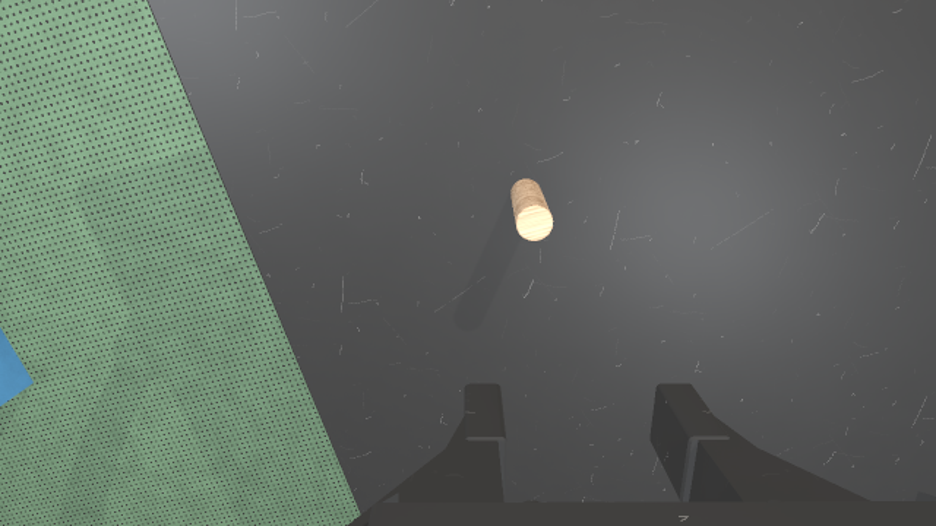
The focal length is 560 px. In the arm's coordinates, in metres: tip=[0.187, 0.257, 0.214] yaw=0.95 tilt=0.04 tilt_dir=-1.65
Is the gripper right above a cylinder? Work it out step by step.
Cylinder: at (531, 211)
Going straight down, the gripper lands at: (515, 172)
Error right in the picture ≈ 0.006 m
Error up in the picture ≈ -0.008 m
Picture right, in the arm's axes = (cos(yaw), sin(yaw)) = (cos(0.95), sin(0.95)) = (0.582, 0.813)
Picture up, in the arm's axes = (-sin(yaw), cos(yaw)) = (-0.813, 0.582)
Move = error right × picture right + error up × picture up = 0.006 × (0.582, 0.813) + (-0.008) × (-0.813, 0.582) = (0.010, 0.000) m
Target = tip + move = (0.187, 0.257) + (0.010, 0.000) = (0.197, 0.257) m
Length of the move = √(0.010² + 0.000²) = 0.010 m
Lined up (within 0.02 m)? 0.010 < 0.02, so yes
